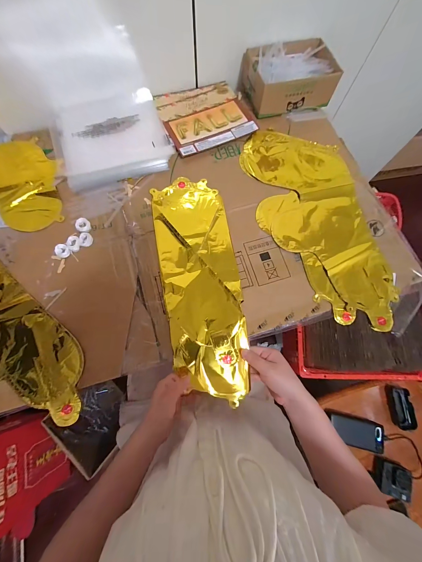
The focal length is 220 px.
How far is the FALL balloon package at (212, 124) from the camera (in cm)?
51.0
